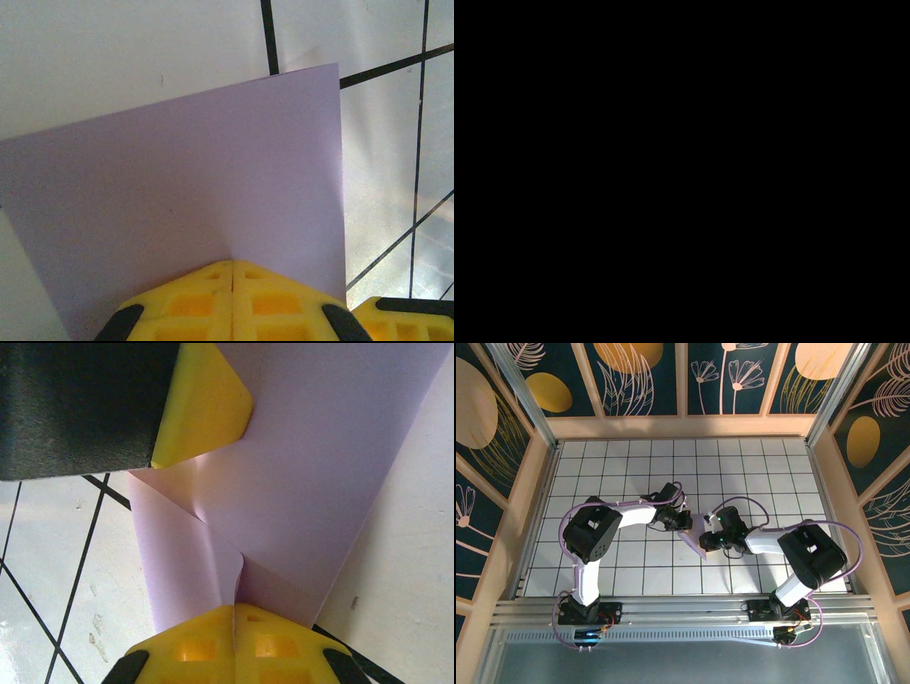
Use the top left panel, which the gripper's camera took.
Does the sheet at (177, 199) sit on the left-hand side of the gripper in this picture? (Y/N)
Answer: Y
